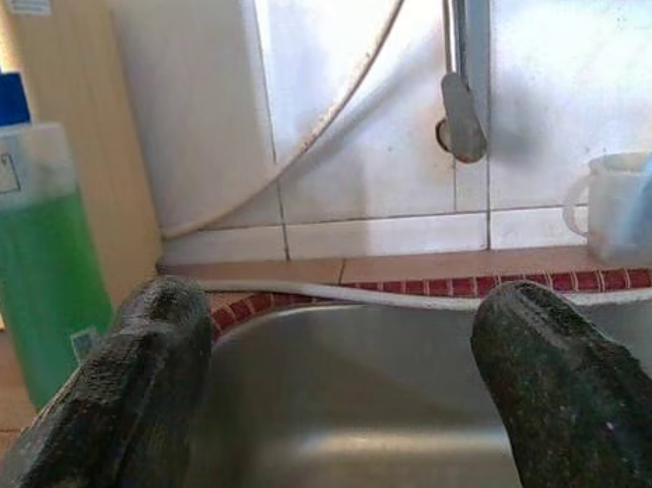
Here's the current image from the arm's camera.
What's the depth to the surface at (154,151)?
0.529 m
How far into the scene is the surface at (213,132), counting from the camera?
0.519 m
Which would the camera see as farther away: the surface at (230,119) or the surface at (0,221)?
The surface at (230,119)
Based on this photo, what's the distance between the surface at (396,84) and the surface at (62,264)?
0.313 m
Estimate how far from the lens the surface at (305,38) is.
0.485 m
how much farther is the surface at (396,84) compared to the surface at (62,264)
0.186 m
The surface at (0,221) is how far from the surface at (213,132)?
0.261 m
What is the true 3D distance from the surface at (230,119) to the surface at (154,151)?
0.080 m
